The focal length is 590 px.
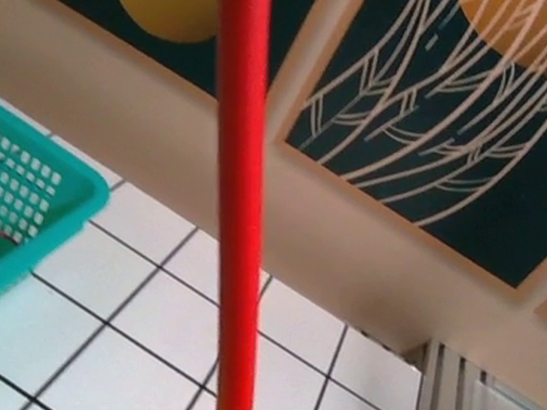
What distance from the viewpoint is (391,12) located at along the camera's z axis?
0.589 metres

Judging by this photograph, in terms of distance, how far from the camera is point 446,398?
631 millimetres

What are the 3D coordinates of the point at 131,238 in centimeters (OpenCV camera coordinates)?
(-14.6, 3.5, 59.8)

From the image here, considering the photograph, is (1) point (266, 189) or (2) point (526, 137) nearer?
(2) point (526, 137)

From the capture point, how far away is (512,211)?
0.625 metres

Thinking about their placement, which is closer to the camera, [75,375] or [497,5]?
[75,375]

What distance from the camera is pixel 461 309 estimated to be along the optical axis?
68.5cm

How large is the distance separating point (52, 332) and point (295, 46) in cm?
37.5

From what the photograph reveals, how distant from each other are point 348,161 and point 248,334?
59.7 cm

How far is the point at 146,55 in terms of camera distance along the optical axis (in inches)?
27.09

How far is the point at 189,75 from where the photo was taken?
68.1 centimetres

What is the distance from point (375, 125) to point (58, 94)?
0.398 meters

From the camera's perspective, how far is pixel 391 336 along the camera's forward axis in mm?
728

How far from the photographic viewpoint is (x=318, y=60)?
0.629 metres

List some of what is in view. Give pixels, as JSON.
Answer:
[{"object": "cable", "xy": [240, 233]}]

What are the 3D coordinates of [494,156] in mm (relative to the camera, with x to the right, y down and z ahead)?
(224, -48, 610)

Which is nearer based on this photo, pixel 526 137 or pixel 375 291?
pixel 526 137

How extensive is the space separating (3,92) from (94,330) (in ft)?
1.408
